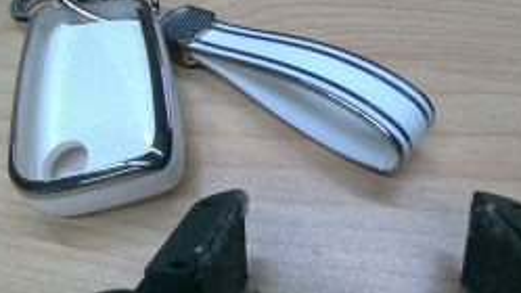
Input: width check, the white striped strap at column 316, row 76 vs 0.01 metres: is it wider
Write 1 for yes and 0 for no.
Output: 1
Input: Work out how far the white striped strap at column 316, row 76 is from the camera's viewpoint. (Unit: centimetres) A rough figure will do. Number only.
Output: 12
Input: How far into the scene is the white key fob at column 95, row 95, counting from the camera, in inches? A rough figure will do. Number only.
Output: 5
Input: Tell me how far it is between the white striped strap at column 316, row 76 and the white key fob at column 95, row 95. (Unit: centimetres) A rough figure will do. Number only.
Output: 6
